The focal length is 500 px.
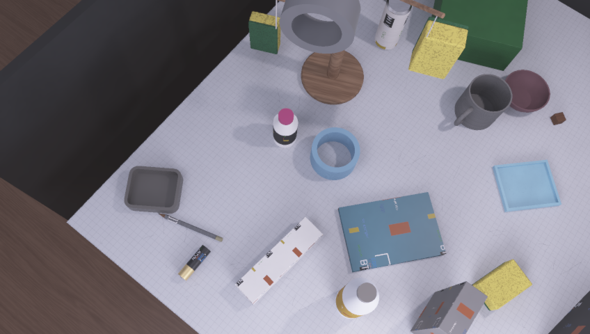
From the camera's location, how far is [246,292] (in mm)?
900

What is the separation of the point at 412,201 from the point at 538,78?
0.404 m

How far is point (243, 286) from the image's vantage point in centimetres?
90.3

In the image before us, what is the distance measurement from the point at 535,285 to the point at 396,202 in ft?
1.009

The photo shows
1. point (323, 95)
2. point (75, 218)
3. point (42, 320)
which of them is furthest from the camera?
point (42, 320)

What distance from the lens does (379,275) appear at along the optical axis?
95.7 cm

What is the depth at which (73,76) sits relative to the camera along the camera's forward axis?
916mm

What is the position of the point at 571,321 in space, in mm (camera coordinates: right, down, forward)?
(500, 280, 899)

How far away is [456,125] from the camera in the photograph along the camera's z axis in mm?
1038

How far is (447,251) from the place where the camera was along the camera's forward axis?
0.979 metres

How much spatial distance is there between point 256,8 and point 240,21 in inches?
2.75

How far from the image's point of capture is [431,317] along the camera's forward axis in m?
0.848

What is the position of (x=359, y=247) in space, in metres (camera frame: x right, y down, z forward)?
(0.125, 0.155, 0.962)

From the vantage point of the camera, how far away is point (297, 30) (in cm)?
75.5

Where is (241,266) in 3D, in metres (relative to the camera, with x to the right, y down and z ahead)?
(-0.103, 0.190, 0.952)

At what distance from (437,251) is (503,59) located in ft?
1.495

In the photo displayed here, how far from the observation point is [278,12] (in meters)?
1.156

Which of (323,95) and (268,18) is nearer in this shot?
(268,18)

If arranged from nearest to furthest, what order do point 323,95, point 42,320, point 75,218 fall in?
point 75,218 → point 323,95 → point 42,320

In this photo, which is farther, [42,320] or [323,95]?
[42,320]

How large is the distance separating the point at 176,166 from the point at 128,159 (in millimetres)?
99

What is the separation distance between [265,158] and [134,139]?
0.414m

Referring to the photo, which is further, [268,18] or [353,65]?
[353,65]
